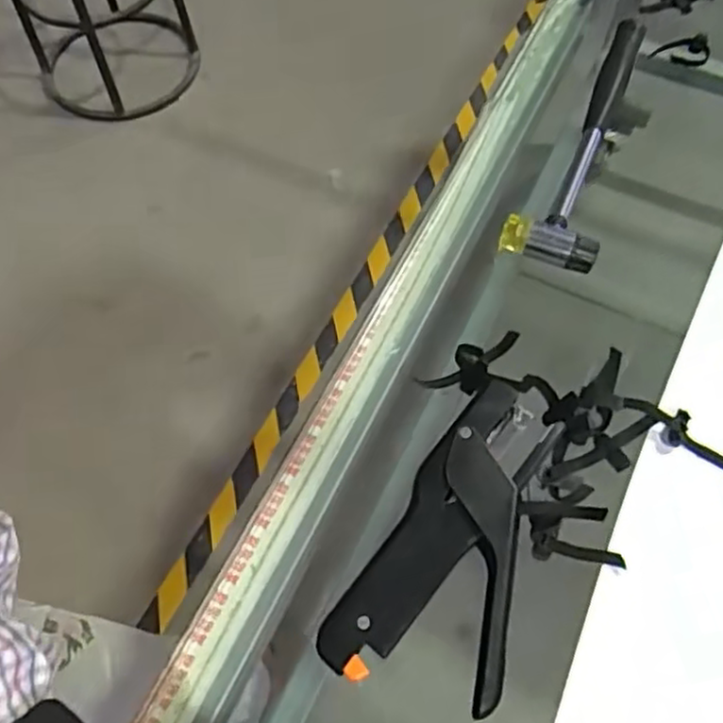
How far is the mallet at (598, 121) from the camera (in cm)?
51.5
